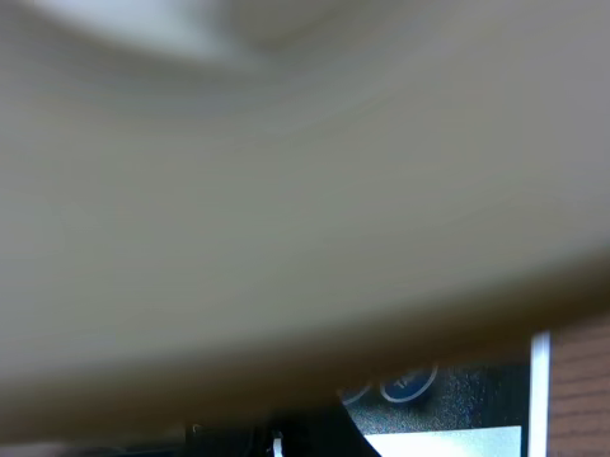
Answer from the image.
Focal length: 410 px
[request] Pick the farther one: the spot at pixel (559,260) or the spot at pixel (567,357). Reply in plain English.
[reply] Of the two, the spot at pixel (559,260) and the spot at pixel (567,357), the farther is the spot at pixel (559,260).
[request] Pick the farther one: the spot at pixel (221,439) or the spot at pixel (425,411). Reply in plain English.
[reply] Of the two, the spot at pixel (221,439) and the spot at pixel (425,411), the farther is the spot at pixel (425,411).
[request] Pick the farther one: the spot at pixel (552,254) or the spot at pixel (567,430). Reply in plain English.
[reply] Of the two, the spot at pixel (552,254) and the spot at pixel (567,430), the farther is the spot at pixel (552,254).
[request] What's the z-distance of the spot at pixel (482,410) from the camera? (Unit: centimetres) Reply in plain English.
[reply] From where the picture was taken, the spot at pixel (482,410) is about 10.7 cm away.
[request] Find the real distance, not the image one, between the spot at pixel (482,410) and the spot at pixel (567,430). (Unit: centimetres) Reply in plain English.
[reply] A straight line from the spot at pixel (482,410) to the spot at pixel (567,430) would be 2.9 cm long.
